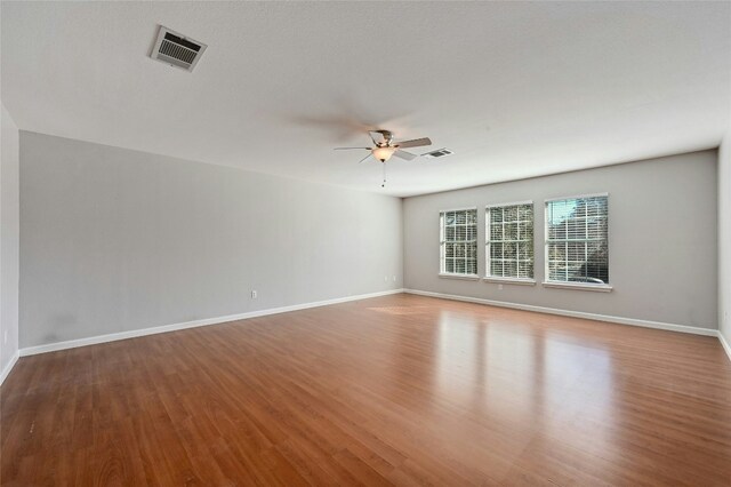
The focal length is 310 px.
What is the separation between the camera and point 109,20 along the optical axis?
1.95 metres

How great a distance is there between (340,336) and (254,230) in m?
2.73

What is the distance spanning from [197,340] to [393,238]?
559cm

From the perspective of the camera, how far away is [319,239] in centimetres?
692

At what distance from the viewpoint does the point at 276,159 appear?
4.98 metres

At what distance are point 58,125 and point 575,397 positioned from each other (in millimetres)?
6122

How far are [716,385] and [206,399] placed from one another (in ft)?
15.3

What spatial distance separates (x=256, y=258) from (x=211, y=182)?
1564 mm

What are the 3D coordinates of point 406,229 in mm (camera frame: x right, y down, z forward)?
(1166, -411, 8875)

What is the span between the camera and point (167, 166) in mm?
4859

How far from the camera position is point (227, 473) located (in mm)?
1781

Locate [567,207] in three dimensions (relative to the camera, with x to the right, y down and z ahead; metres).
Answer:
(3.85, -0.69, 5.89)

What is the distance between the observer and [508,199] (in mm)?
6688

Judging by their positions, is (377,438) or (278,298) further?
(278,298)

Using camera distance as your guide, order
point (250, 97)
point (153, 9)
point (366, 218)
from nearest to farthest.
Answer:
point (153, 9) → point (250, 97) → point (366, 218)

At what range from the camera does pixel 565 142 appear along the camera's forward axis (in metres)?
4.21

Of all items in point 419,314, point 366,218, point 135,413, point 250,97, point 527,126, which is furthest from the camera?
point 366,218

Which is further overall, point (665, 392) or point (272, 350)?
point (272, 350)

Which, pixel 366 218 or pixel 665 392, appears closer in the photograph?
pixel 665 392

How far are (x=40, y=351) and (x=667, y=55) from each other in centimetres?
704

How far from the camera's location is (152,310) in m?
4.68

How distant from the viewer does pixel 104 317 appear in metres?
4.28

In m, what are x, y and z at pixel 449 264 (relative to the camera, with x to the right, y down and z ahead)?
(2.14, 0.54, 7.88)
